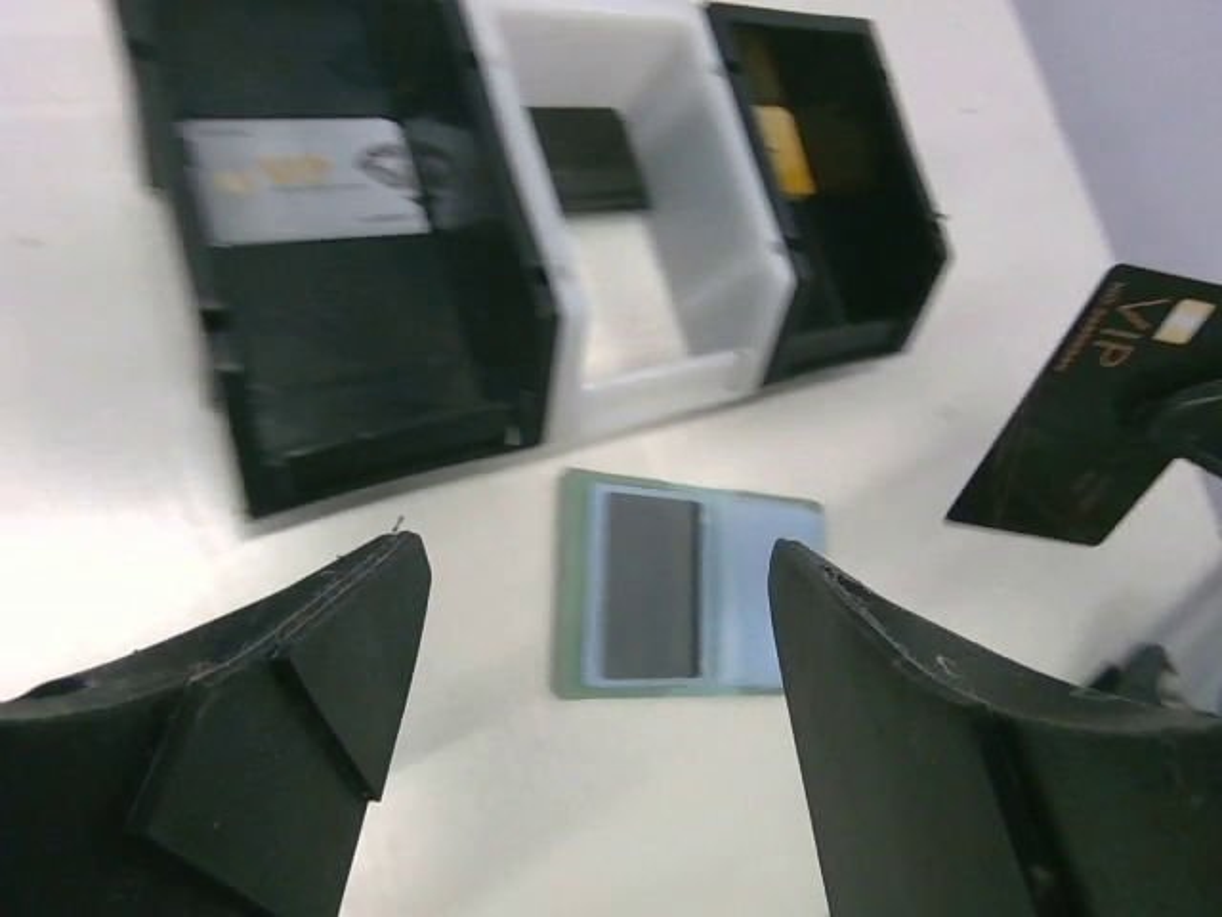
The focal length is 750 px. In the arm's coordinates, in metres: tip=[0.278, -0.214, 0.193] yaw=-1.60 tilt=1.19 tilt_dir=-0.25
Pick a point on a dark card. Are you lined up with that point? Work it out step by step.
Dark card: pixel (1075, 457)
Spot straight below the gripper: (399, 599)
Gap right in the picture ≈ 0.145 m
Gap up in the picture ≈ 0.034 m
Picture right, in the arm's axes = (cos(yaw), sin(yaw)) = (cos(-1.60), sin(-1.60)) = (-0.029, -1.000)
Picture up, in the arm's axes = (-sin(yaw), cos(yaw)) = (1.000, -0.029)
Move = gap right × picture right + gap up × picture up = 0.145 × (-0.029, -1.000) + 0.034 × (1.000, -0.029) = (0.030, -0.146) m
Target = tip + move = (0.278, -0.214) + (0.030, -0.146) = (0.308, -0.360) m
Length of the move = √(0.030² + (-0.146)²) = 0.149 m
Lined up (within 0.02 m)? 0.149 ≥ 0.02, so no
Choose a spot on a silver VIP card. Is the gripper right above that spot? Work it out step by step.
Silver VIP card: pixel (312, 180)
Spot straight below the gripper: (399, 599)
Gap right in the picture ≈ -0.053 m
Gap up in the picture ≈ 0.176 m
Picture right, in the arm's axes = (cos(yaw), sin(yaw)) = (cos(-1.60), sin(-1.60)) = (-0.029, -1.000)
Picture up, in the arm's axes = (-sin(yaw), cos(yaw)) = (1.000, -0.029)
Move = gap right × picture right + gap up × picture up = -0.053 × (-0.029, -1.000) + 0.176 × (1.000, -0.029) = (0.178, 0.048) m
Target = tip + move = (0.278, -0.214) + (0.178, 0.048) = (0.456, -0.166) m
Length of the move = √(0.178² + 0.048²) = 0.184 m
Lined up (within 0.02 m)? 0.184 ≥ 0.02, so no
